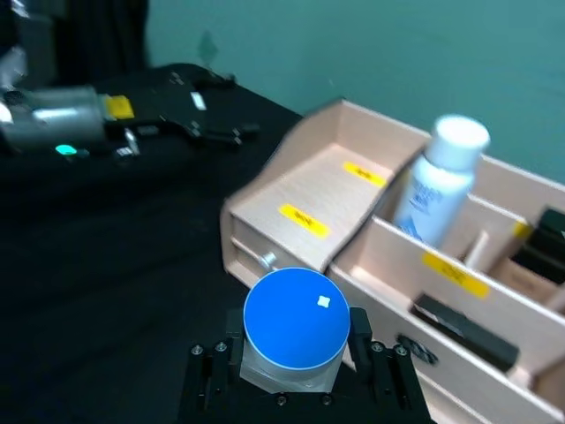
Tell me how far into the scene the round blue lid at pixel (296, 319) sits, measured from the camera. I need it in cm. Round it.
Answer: 15 centimeters
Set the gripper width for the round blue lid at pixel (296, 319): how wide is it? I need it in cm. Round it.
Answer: 5 centimeters
